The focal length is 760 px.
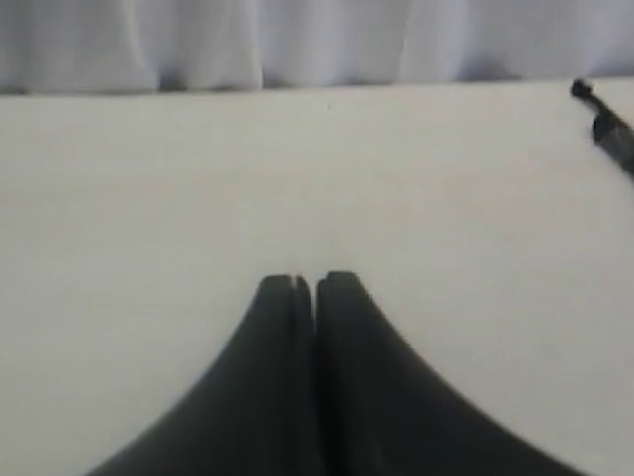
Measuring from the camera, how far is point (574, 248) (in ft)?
1.890

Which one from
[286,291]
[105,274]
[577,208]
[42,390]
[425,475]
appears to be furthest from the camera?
[577,208]

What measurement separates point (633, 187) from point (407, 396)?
60.9 cm

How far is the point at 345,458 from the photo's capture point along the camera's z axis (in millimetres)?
73

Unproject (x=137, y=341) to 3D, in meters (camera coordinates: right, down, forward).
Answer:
(-0.115, 0.066, 0.496)

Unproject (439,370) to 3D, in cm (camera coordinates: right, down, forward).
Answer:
(7.7, 8.3, 49.1)

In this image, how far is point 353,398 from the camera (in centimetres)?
8.1

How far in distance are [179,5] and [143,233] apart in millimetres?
213

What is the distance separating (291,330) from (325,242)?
0.470m

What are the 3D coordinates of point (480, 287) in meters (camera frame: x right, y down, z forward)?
(0.116, 0.034, 0.544)

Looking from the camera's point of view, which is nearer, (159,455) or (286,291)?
(159,455)

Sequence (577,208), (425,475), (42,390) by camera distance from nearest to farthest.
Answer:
(425,475) < (42,390) < (577,208)

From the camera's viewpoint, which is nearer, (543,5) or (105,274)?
(105,274)

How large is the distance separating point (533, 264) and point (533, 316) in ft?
0.166

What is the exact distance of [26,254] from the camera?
1.783 ft

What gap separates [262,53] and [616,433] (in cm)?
42.4

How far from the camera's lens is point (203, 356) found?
49.0 cm

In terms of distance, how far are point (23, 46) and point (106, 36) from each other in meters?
0.073

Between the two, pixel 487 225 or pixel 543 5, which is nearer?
pixel 487 225

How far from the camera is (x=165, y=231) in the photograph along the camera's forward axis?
0.567 m

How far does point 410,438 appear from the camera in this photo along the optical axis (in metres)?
0.072

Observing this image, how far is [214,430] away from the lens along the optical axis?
75 millimetres

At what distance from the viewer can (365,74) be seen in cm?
71.5
